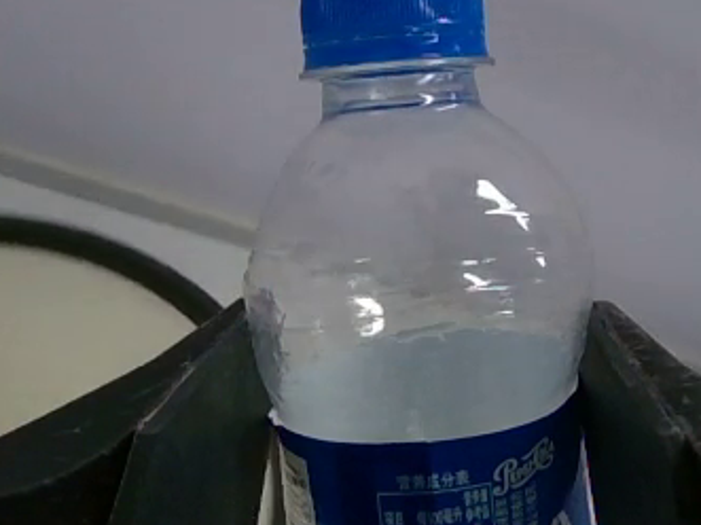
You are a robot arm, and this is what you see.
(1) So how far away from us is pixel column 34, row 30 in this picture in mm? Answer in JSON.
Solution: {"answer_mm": 620}
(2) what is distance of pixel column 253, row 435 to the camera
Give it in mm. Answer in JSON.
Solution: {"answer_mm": 130}
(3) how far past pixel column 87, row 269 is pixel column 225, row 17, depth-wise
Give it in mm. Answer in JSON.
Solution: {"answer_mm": 274}
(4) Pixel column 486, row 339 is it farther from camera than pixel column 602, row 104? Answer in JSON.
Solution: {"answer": false}
